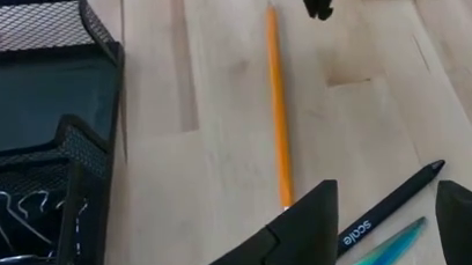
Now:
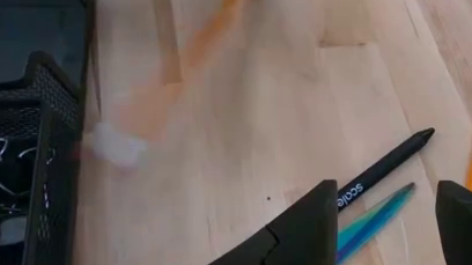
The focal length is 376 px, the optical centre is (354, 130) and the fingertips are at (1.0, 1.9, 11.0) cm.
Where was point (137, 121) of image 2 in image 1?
[159, 167]
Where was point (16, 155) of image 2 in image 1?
[54, 206]
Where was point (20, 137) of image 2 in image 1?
[57, 189]
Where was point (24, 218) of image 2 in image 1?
out of view
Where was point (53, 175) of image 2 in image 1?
[83, 223]
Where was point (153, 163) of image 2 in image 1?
[173, 206]
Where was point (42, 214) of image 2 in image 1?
[69, 262]
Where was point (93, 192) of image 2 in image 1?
[119, 237]
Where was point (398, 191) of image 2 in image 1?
[408, 226]
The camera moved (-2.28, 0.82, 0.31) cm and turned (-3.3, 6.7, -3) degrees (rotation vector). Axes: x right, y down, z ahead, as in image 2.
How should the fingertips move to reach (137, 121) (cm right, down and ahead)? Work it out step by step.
Match in image 1: (159, 167)
Lens distortion: small
Corrected for the turn = (159, 167) rotated by (3.3, -6.7, 3) degrees = (99, 135)
Parallax in x = 99 - 137 = -38 px
Pixels from centre = 99 - 354 = -255 px
Depth = (focal length · move right - pixels from centre · move ahead) / parallax = (376 · (-2.28) - (-255) · 0.31) / (-38) = (-857.28 - (-79.05)) / (-38) = -778.23 / (-38) = 20.5 cm
Right of the camera ≈ -12.0 cm
Down from the camera ≈ -0.5 cm
From the fingertips = (right, down, depth) - fingertips = (-12.0, -0.5, 20.5) - (1.0, 1.9, 11.0) = (-13.0, -2.4, 9.5) cm
Between the fingers? no
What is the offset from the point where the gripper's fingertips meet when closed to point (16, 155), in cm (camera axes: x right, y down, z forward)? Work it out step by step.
Match in image 1: (54, 206)
Lens distortion: small
Corrected for the turn = (54, 206) rotated by (3.3, -6.7, 3) degrees = (-26, 172)
Parallax in x = -26 - 16 = -42 px
Pixels from centre = -26 - 354 = -380 px
Depth = (focal length · move right - pixels from centre · move ahead) / parallax = (376 · (-2.28) - (-380) · 0.31) / (-42) = (-857.28 - (-117.8)) / (-42) = -739.48 / (-42) = 17.6 cm
Right of the camera ≈ -16.1 cm
Down from the camera ≈ 1.2 cm
From the fingertips = (right, down, depth) - fingertips = (-16.1, 1.2, 17.6) - (1.0, 1.9, 11.0) = (-17.1, -0.7, 6.6) cm
Between the fingers? no
